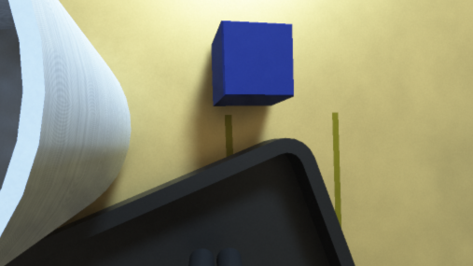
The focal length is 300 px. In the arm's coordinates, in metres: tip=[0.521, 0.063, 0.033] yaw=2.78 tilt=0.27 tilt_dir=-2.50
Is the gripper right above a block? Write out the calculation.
Block: pixel (252, 63)
Going straight down, the gripper lands at: (211, 250)
Offset right in the picture ≈ 0.014 m
Offset up in the picture ≈ 0.088 m
Picture right, in the arm's axes = (cos(yaw), sin(yaw)) = (cos(2.78), sin(2.78)) = (-0.935, 0.354)
Picture up, in the arm's axes = (-sin(yaw), cos(yaw)) = (-0.354, -0.935)
Move = offset right × picture right + offset up × picture up = 0.014 × (-0.935, 0.354) + 0.088 × (-0.354, -0.935) = (-0.044, -0.077) m
Goal = tip + move = (0.521, 0.063) + (-0.044, -0.077) = (0.477, -0.014) m
Distance to move = √((-0.044)² + (-0.077)²) = 0.089 m
Lined up (within 0.02 m)? 0.089 ≥ 0.02, so no
